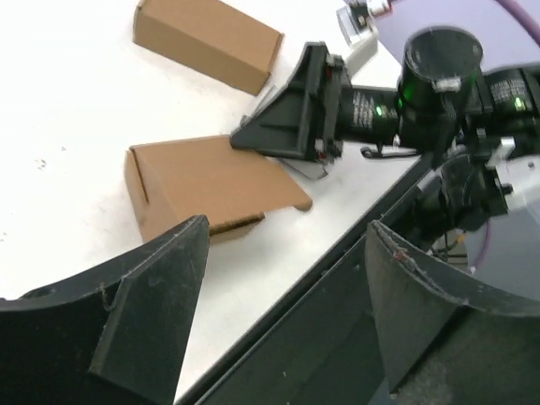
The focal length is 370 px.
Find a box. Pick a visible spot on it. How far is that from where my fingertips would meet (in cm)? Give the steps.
Where the fingertips would meet: pixel (285, 227), depth ≈ 14.9 cm
Box: pixel (182, 23), depth ≈ 45.7 cm
Ahead = object depth − fingertip depth = 45.7 − 14.9 = 30.8 cm
Right of the fingertips ≈ -13.9 cm
Down from the fingertips ≈ -21.8 cm
Total distance = √(ahead² + right² + down²) = √(30.8² + (-13.9)² + (-21.8)²) = 40.2 cm
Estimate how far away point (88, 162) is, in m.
0.388
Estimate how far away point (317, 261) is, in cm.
45.9
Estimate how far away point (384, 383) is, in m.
0.429
